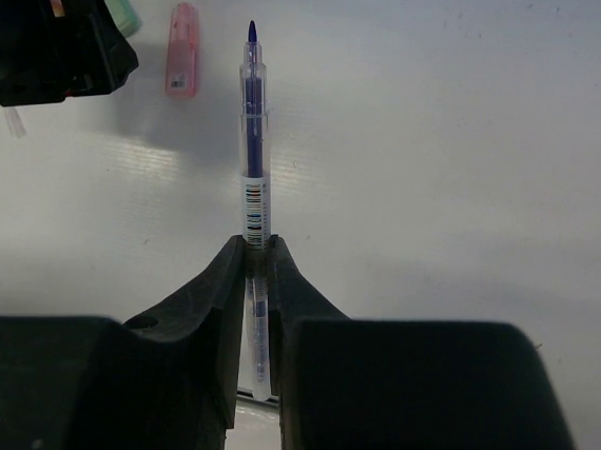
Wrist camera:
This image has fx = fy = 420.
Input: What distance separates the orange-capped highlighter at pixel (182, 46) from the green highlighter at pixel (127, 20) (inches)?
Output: Approx. 2.4 in.
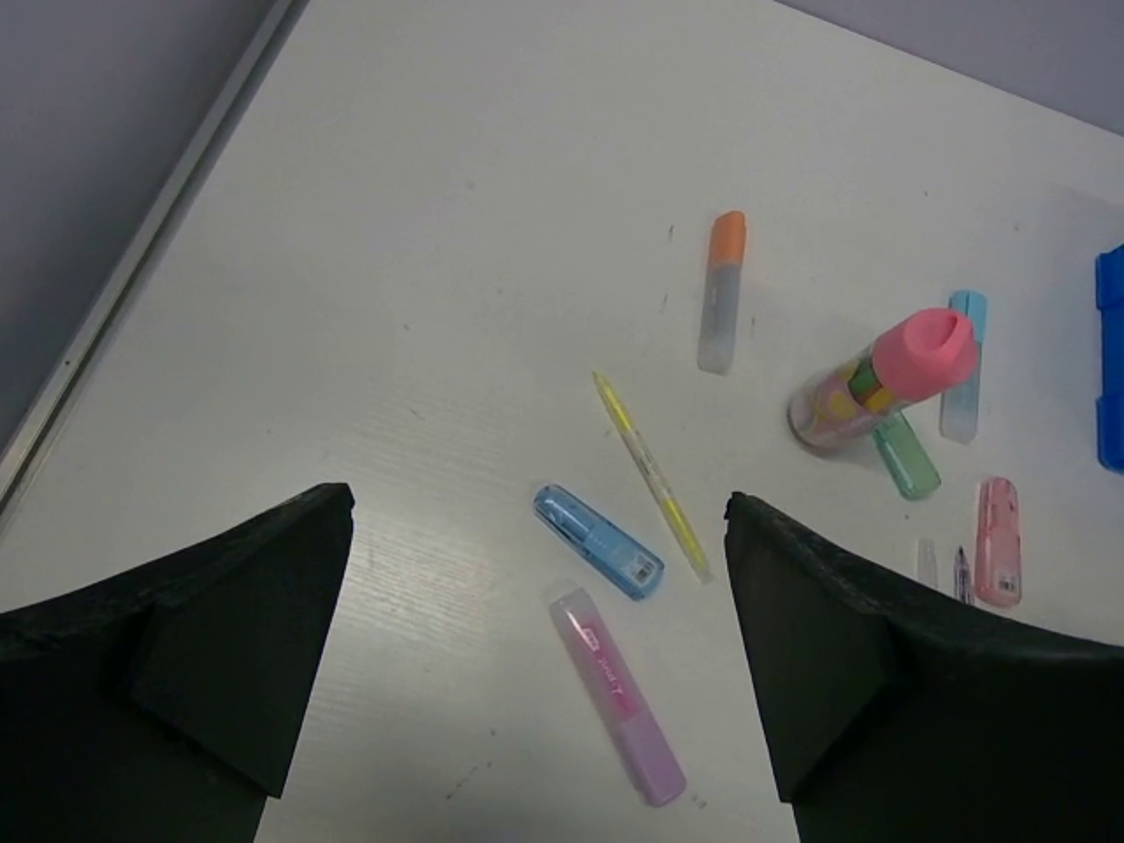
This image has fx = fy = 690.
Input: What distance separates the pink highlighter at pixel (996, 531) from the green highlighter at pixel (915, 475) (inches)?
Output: Approx. 2.6 in.
